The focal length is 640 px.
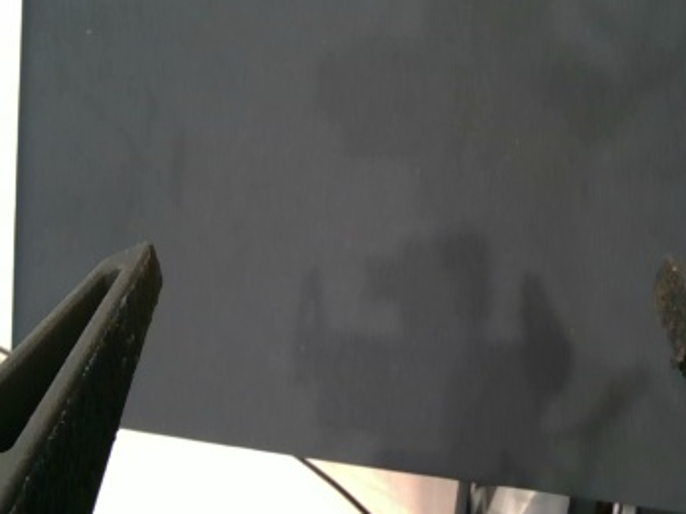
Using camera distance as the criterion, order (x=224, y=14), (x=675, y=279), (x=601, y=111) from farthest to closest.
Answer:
1. (x=224, y=14)
2. (x=601, y=111)
3. (x=675, y=279)

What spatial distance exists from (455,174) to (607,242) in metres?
0.078

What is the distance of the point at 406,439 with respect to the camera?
32.1 centimetres

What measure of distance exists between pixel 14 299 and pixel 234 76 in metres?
0.171

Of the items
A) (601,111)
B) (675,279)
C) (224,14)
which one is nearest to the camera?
(675,279)

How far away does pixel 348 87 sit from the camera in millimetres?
314

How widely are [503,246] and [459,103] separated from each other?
2.78 inches

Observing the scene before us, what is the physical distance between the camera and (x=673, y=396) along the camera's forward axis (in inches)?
11.74

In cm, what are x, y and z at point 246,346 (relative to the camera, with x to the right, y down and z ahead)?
(-5.0, 4.7, 33.1)

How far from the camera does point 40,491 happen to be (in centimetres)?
7.5

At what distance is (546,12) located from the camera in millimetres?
297

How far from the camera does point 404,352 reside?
0.319 metres

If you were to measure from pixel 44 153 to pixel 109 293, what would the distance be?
270 mm

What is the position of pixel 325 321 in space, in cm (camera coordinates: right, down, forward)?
(-0.9, 3.3, 32.4)

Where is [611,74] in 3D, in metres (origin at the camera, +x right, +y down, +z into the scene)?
(0.123, -0.084, 0.295)

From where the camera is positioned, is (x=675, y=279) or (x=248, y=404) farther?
(x=248, y=404)

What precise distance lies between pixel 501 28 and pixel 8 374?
0.274 m

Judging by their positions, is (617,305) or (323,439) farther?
(323,439)

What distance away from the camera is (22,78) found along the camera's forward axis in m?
0.341

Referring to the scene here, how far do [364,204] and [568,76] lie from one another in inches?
4.39

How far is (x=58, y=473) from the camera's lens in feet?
0.262

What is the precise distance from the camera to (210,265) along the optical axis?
1.088 feet
